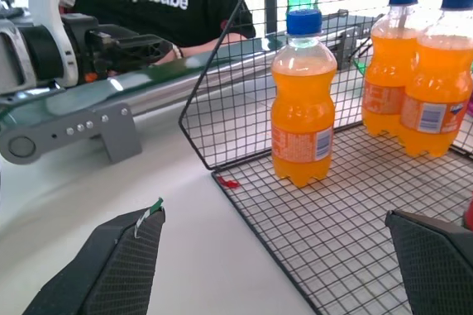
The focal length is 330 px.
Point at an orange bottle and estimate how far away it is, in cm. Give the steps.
Location: (304, 66)
Endpoints: (276, 98), (330, 98)
Size in pixels = 330 - 276 = 54 px
Actual size ≈ 4.9 cm
Depth = focal length * actual size / size in pixels = 330 * 4.9 / 54 = 29.9 cm
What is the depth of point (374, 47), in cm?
36.9
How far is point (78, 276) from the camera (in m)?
0.063
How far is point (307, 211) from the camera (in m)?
0.313
